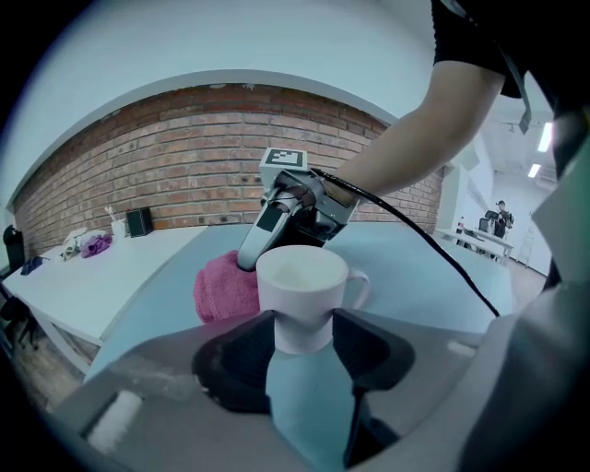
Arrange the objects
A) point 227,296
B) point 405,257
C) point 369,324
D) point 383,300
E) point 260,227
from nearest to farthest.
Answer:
point 369,324
point 227,296
point 260,227
point 383,300
point 405,257

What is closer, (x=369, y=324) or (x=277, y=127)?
(x=369, y=324)

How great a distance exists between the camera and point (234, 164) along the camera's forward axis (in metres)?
0.52

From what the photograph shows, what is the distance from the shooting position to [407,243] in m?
0.47

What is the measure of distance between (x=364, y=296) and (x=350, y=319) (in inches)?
6.07

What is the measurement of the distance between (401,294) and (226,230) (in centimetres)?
59.0

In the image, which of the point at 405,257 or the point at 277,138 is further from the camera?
the point at 277,138

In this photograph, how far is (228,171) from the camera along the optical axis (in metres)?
0.52

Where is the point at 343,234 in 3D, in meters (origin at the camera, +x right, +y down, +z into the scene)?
(0.174, -0.019, 0.529)

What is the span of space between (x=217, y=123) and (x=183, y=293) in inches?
25.61

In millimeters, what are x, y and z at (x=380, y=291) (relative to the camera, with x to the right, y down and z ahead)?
(150, 97, 227)

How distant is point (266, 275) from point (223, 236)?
431 millimetres

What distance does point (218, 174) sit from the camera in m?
0.51

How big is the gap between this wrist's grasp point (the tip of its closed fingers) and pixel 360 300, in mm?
135

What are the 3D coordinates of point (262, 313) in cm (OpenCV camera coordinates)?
(-2.6, 5.3, 9.0)

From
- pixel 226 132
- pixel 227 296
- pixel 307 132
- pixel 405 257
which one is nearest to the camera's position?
pixel 227 296

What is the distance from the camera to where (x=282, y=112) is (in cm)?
48.6

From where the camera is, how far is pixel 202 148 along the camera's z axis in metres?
0.46

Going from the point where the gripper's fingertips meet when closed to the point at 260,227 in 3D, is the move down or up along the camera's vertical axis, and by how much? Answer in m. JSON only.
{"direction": "up", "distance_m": 0.066}

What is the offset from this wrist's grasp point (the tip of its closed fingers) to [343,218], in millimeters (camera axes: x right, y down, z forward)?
(50, -81, 66)

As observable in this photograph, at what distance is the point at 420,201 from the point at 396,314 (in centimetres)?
114.6

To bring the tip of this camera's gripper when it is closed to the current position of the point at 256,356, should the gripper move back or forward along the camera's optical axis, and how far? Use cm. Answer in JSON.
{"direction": "back", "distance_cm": 4.3}

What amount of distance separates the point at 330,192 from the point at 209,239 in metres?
0.42

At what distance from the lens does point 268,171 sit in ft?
0.56

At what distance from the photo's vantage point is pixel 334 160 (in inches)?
24.51

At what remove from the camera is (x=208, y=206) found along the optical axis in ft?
1.79

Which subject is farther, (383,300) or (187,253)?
(187,253)
